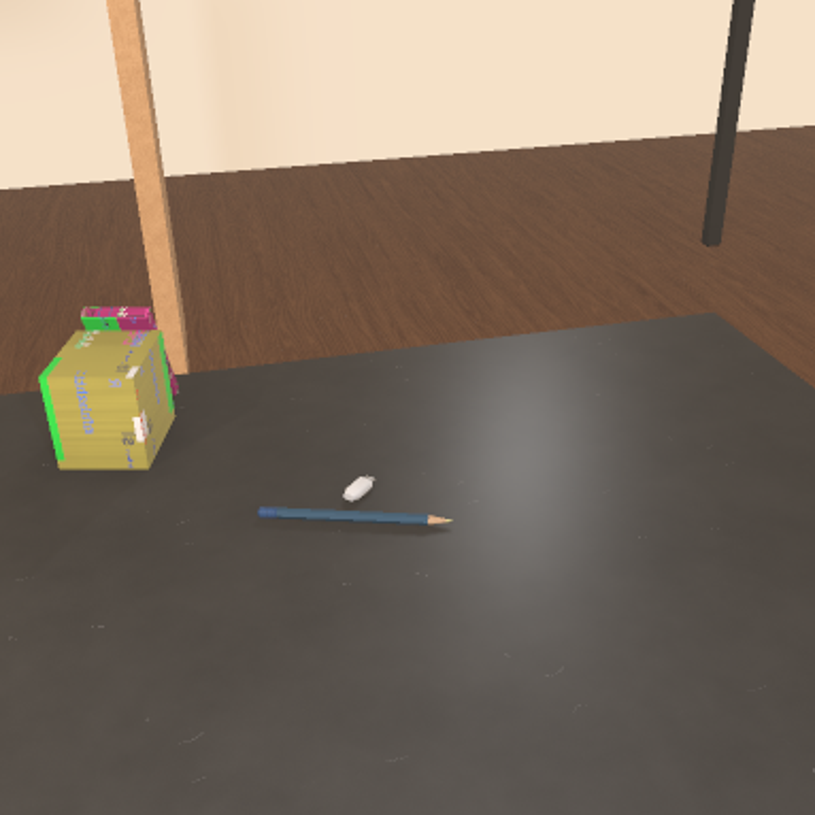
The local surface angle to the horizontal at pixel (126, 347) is 0°.
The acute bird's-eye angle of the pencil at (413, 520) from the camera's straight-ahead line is 83°.
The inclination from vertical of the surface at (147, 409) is 1°.
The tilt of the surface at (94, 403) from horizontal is 90°.
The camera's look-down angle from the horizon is 28°.
